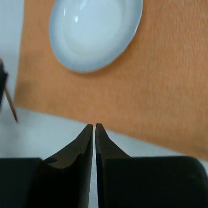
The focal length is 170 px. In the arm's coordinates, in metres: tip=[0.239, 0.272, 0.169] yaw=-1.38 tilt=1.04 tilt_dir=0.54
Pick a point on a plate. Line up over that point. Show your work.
Plate: at (96, 30)
Where the gripper would land: (142, 122)
Error right in the image ≈ -0.073 m
Error up in the image ≈ 0.162 m
Image right, in the arm's axes = (cos(yaw), sin(yaw)) = (cos(-1.38), sin(-1.38)) = (0.190, -0.982)
Image up, in the arm's axes = (-sin(yaw), cos(yaw)) = (0.982, 0.190)
Move = error right × image right + error up × image up = -0.073 × (0.190, -0.982) + 0.162 × (0.982, 0.190) = (0.145, 0.102) m
Target = tip + move = (0.239, 0.272) + (0.145, 0.102) = (0.384, 0.374) m
Distance to move = √(0.145² + 0.102²) = 0.177 m
Lined up before the move (within 0.02 m)? 0.177 ≥ 0.02, so no
